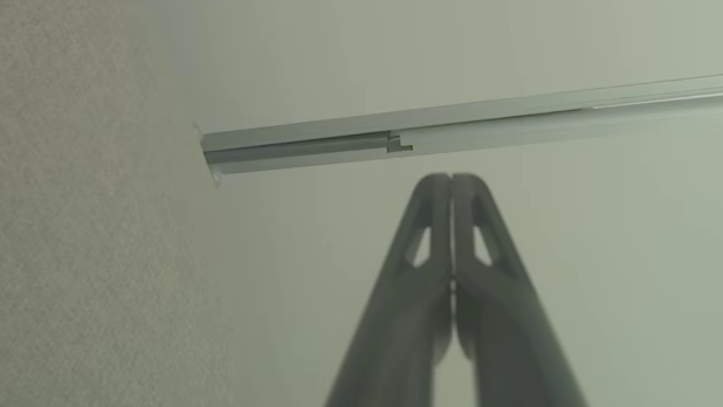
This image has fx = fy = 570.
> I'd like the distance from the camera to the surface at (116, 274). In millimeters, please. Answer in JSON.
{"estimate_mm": 291}
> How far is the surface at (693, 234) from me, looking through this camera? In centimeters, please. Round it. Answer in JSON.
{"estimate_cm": 81}
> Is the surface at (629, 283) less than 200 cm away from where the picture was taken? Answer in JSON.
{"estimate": true}
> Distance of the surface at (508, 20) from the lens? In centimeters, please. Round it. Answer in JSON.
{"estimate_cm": 65}
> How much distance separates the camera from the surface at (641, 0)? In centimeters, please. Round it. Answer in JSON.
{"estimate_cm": 63}
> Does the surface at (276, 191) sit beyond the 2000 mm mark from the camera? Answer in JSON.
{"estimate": false}
